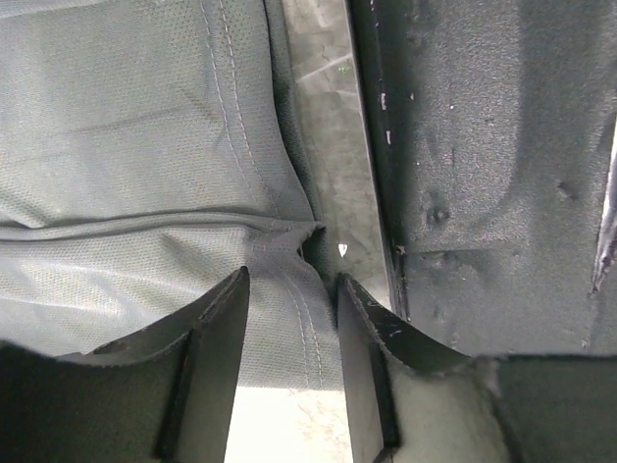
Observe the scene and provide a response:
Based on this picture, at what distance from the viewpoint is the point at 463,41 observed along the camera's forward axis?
104mm

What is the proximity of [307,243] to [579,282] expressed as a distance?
0.09 meters

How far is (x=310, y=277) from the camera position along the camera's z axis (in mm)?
146

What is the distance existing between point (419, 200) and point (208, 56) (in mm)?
83

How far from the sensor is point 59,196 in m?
0.16

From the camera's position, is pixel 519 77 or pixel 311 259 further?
pixel 311 259

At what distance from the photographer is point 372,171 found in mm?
128

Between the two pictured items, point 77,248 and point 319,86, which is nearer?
point 319,86

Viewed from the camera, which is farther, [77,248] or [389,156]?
[77,248]

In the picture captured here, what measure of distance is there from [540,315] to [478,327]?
0.072 feet

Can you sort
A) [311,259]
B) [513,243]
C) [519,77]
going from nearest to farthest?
[519,77] → [513,243] → [311,259]

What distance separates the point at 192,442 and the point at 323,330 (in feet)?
0.28

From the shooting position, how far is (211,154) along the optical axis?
0.446 ft

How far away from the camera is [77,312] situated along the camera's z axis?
0.19m

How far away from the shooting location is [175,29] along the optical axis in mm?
119

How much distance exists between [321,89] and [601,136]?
81 mm

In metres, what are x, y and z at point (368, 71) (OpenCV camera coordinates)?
(0.018, -0.048, 0.114)

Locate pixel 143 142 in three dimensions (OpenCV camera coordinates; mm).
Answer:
(-60, -32, 139)

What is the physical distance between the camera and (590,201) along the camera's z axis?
11.5 cm

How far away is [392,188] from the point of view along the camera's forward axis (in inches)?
5.10

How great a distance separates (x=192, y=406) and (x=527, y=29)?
122 mm

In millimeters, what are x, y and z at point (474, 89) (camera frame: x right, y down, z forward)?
(47, -40, 109)

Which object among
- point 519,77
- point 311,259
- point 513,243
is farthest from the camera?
point 311,259
